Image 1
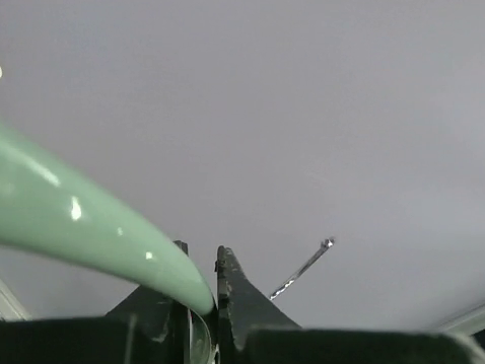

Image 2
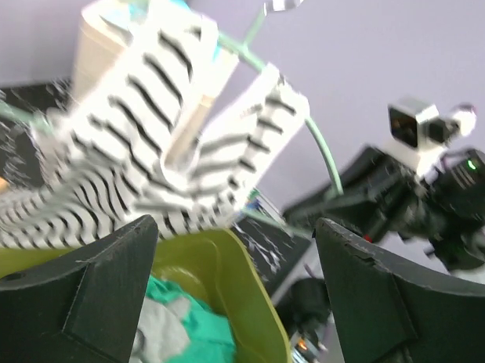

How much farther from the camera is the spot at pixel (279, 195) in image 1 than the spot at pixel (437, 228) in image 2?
13.0 in
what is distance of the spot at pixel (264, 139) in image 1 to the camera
25.8 in
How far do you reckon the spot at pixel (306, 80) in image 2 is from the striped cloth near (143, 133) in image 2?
24.9 in
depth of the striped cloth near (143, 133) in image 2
7.8 in
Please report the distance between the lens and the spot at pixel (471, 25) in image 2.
21.6 in
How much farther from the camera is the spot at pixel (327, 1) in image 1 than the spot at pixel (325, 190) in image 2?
11.7 in
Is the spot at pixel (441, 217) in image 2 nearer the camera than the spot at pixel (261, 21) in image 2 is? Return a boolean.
true
